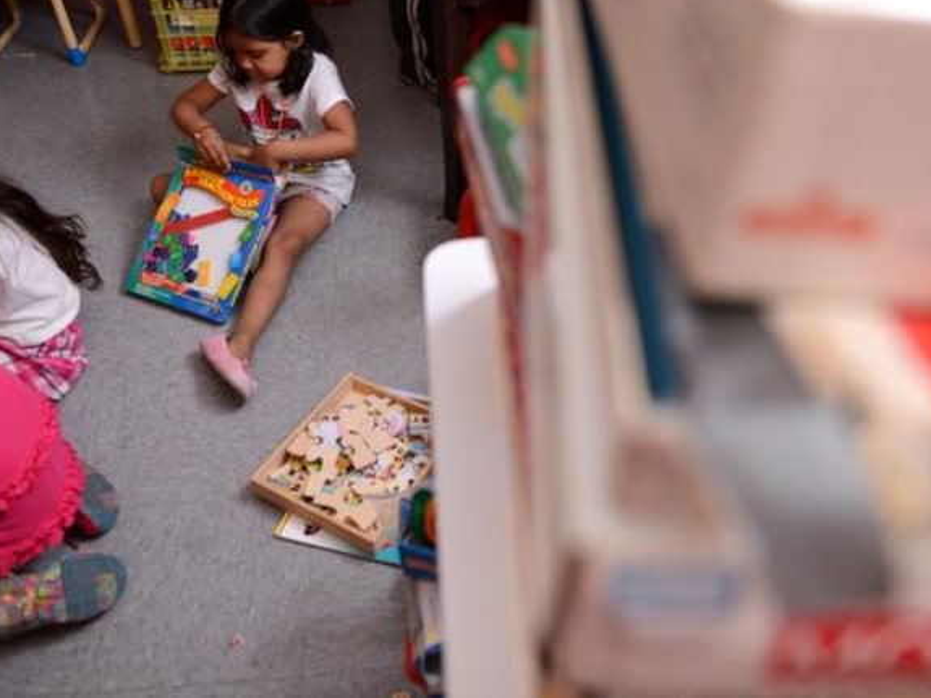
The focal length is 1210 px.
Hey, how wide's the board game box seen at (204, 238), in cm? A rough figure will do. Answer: 23cm
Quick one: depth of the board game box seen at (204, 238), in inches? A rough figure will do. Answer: 100in
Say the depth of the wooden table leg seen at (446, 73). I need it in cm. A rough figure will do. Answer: 252cm
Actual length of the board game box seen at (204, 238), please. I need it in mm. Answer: 341mm
